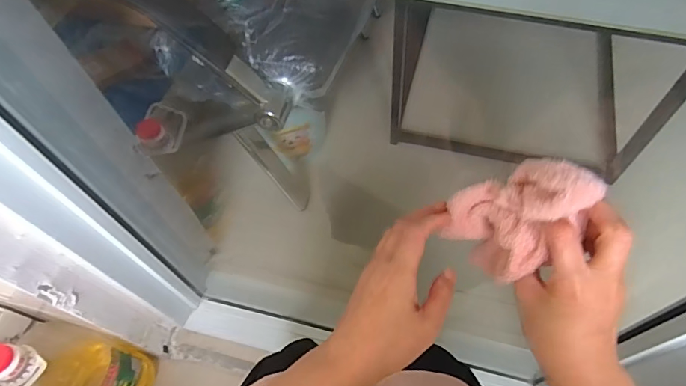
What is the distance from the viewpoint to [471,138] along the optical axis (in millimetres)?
1365

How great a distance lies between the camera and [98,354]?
0.902 m

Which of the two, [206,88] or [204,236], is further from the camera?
[204,236]

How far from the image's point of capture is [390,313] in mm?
305

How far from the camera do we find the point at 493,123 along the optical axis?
52.40 inches

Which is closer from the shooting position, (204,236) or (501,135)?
(204,236)

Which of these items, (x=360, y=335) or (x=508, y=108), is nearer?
(x=360, y=335)

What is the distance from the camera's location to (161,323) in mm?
886

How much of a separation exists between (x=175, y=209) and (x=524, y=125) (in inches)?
38.69

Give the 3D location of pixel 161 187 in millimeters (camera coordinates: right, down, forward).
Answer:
(-310, -9, 798)

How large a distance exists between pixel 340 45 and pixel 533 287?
2.142 feet

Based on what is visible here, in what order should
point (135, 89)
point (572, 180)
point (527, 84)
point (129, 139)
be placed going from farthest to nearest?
point (527, 84) → point (135, 89) → point (129, 139) → point (572, 180)

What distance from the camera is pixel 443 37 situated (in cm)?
133.2

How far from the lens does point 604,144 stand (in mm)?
1149

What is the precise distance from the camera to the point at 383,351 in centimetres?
30.0

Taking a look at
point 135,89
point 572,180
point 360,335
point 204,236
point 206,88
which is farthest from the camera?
point 135,89

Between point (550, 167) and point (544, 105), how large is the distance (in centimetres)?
111.0

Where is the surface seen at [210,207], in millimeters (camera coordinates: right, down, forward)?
(-287, 32, 1000)

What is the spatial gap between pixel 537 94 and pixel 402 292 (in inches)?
44.88

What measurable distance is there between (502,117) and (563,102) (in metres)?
0.178

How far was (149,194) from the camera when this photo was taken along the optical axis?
0.762 m

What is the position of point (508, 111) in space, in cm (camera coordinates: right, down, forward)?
(50.3, -24.6, 130.5)

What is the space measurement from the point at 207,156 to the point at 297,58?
31.1cm
